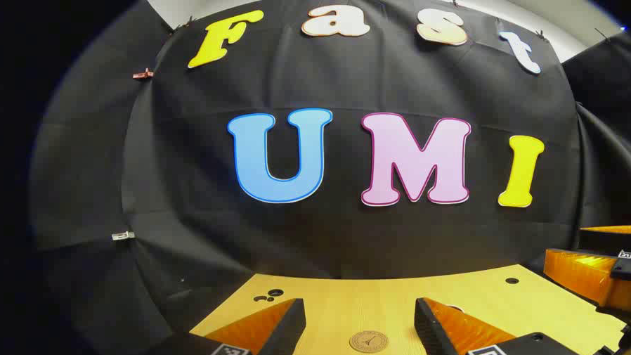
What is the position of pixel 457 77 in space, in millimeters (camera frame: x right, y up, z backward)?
(452, 410, -590)

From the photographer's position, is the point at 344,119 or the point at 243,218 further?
the point at 243,218

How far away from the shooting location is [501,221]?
59.6 centimetres

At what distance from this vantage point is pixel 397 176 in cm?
64.4

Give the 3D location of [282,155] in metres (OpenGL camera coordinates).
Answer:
(-0.098, 0.076, -0.664)

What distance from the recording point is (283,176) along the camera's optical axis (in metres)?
0.666

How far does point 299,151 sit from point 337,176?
5.47 inches

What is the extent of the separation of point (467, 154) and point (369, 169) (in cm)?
33.2

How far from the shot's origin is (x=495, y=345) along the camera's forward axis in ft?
0.150

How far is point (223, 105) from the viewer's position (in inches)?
27.32

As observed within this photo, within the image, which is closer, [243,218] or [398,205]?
[398,205]

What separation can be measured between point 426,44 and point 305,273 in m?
1.056

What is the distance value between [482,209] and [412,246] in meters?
0.293

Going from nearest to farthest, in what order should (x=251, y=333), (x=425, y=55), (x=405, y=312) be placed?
(x=251, y=333) < (x=405, y=312) < (x=425, y=55)

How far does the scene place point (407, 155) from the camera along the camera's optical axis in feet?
2.065

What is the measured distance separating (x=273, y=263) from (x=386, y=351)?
0.536 m

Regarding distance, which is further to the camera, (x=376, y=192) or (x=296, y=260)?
(x=296, y=260)

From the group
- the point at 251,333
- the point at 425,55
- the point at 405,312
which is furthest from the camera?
the point at 425,55

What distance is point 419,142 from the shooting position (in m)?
0.623

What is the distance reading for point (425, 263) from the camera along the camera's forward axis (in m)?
0.674

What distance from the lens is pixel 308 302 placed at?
59.4 centimetres

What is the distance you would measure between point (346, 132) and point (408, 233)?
0.416 meters

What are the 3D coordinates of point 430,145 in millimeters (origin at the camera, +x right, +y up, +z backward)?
(344, 119, -618)
